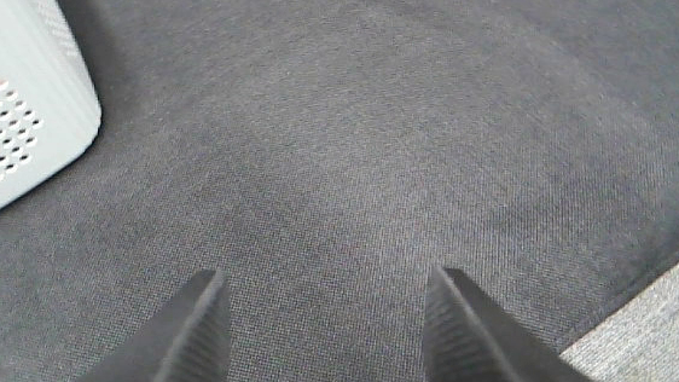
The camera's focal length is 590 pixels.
gripper advance to level with the grey basket at x=1, y=122 ... 245 mm
required lateral move for the grey basket at x=1, y=122 ... left
